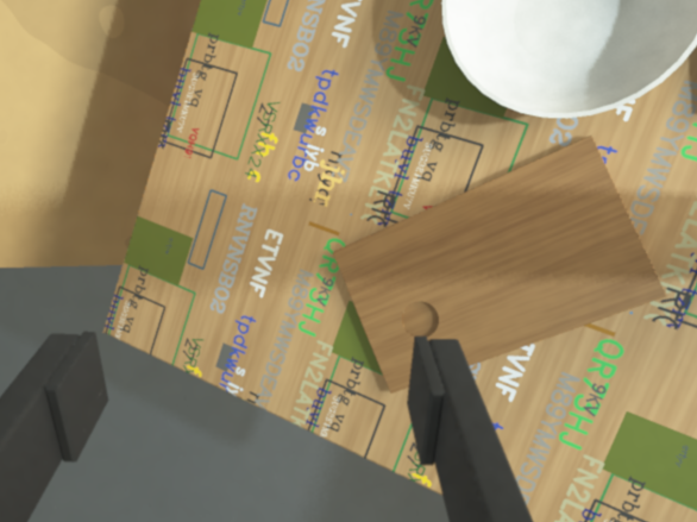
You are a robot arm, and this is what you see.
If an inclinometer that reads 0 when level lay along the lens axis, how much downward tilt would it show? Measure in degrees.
75

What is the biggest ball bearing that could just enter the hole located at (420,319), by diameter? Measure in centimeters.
2.9

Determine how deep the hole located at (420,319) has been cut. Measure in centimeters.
0.4

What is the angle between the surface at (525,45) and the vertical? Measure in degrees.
89

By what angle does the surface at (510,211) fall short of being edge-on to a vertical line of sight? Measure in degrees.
90

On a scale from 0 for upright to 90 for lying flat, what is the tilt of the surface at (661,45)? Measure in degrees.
40

